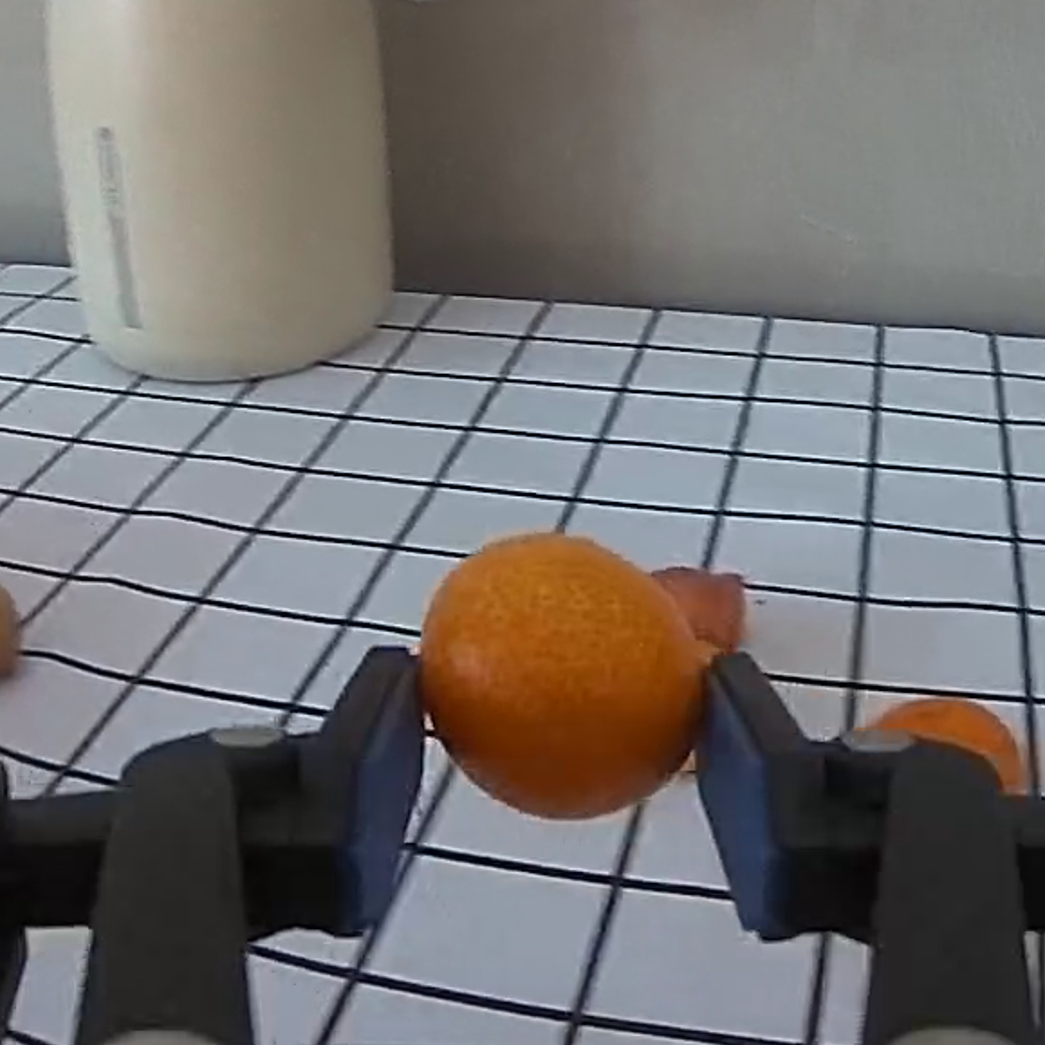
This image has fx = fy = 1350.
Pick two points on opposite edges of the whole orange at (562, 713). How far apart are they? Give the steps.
Physical size: about 3.1 cm
Endpoints: (562, 535), (562, 818)
Apparent size = 818 - 535 = 283 px
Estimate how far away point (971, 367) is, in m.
0.521
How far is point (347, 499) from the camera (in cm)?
44.4
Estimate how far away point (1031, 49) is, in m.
0.530
